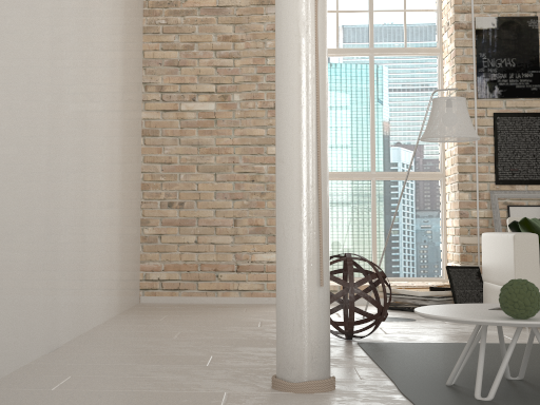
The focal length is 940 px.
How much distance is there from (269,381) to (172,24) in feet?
17.4

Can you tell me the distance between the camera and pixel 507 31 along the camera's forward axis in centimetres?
893

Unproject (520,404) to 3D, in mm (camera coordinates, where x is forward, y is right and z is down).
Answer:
(3853, 986, 792)

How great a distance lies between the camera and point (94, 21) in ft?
21.4

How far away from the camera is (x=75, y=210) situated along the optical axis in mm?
5988

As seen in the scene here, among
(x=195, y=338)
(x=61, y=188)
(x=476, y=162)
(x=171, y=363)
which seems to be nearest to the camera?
(x=171, y=363)

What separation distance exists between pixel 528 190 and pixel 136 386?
18.5ft

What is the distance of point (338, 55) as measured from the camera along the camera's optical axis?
31.6 ft

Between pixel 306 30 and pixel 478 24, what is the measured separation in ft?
17.0

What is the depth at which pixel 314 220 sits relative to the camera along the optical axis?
4151mm

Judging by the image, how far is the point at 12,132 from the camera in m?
4.51

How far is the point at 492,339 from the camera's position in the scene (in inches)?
244

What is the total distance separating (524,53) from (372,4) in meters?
1.64

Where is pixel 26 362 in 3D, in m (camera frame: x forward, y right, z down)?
(4.86, -1.25, 0.82)

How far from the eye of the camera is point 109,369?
15.4 feet

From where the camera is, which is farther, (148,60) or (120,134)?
(148,60)

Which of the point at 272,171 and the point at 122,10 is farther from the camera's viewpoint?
the point at 272,171

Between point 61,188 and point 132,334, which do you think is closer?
point 61,188

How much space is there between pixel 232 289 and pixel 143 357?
375 centimetres

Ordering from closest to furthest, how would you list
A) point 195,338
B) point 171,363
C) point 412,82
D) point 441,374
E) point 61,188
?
point 441,374
point 171,363
point 61,188
point 195,338
point 412,82

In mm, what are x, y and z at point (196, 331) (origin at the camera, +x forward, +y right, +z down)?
(6457, -502, 873)

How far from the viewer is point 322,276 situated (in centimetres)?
413

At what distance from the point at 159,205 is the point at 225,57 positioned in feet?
5.08
